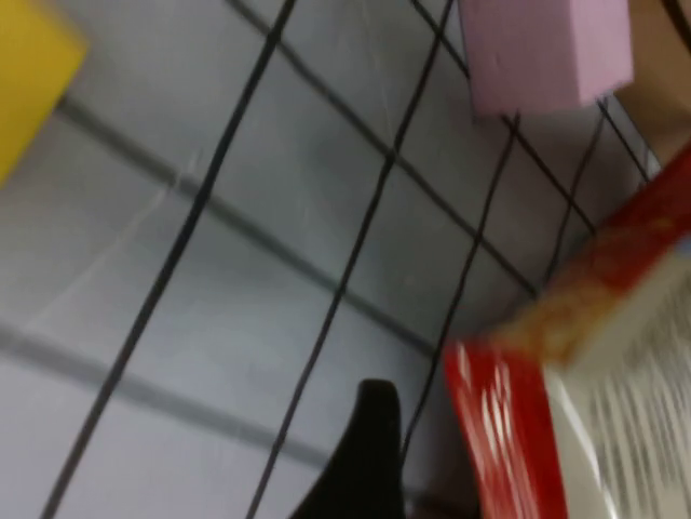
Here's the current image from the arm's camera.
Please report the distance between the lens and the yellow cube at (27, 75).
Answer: approx. 8.8 cm
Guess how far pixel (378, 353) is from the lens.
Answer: approx. 19.4 cm
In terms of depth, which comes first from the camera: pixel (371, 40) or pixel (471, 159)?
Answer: pixel (371, 40)
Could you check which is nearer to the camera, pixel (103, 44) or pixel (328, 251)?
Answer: pixel (103, 44)
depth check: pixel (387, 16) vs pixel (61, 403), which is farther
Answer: pixel (387, 16)
